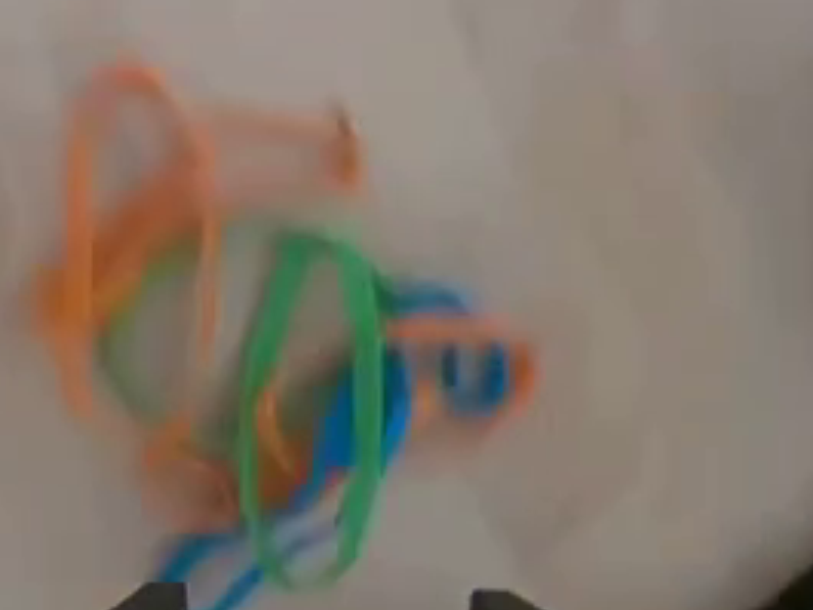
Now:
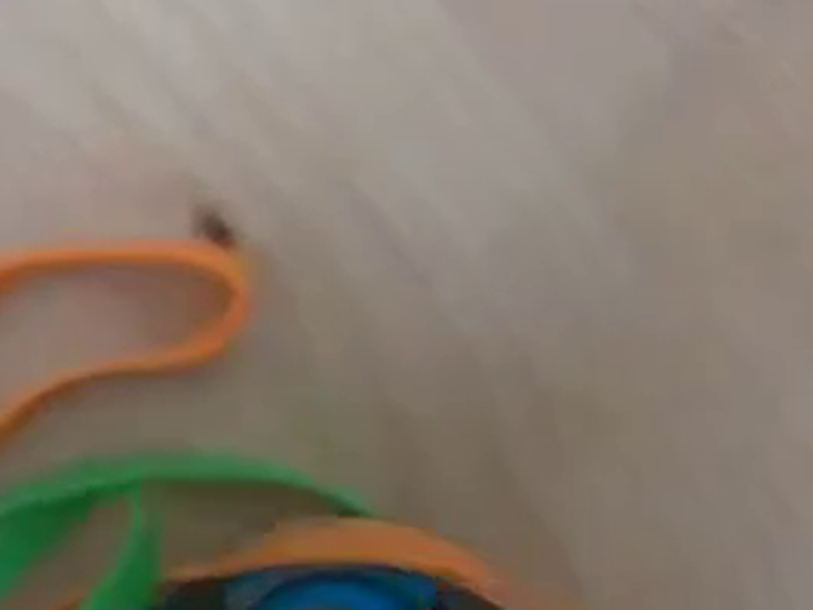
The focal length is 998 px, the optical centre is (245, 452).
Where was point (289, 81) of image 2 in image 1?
[391, 43]
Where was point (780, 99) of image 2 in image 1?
[587, 104]
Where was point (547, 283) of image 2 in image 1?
[482, 171]
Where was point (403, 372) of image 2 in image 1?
[413, 203]
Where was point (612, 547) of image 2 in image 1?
[487, 309]
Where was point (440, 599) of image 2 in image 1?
on the gripper
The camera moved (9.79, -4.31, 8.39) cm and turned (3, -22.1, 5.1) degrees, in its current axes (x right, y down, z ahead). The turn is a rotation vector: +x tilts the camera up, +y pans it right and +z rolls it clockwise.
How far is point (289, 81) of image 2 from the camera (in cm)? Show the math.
Same point in image 1: (391, 43)
Lens distortion: small
Corrected for the turn = (391, 43) rotated by (-3, 22.1, -5.1) degrees = (780, 21)
Parallax in x = 780 - 289 = 491 px
Pixels from centre = 780 - 245 = 535 px
Depth = (focal length * move right - pixels from centre * move ahead) / parallax = (998 * 9.79 - 535 * 8.39) / 491 = (9770.42 - 4488.65) / 491 = 5281.77 / 491 = 10.8 cm
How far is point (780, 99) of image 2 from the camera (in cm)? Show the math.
Same point in image 1: (587, 104)
Lens distortion: small
Corrected for the turn = (587, 104) rotated by (-3, 22.1, -5.1) degrees = (1056, 31)
Parallax in x = 1056 - 780 = 276 px
Pixels from centre = 1056 - 245 = 811 px
Depth = (focal length * move right - pixels from centre * move ahead) / parallax = (998 * 9.79 - 811 * 8.39) / 276 = (9770.42 - 6804.29) / 276 = 2966.13 / 276 = 10.7 cm
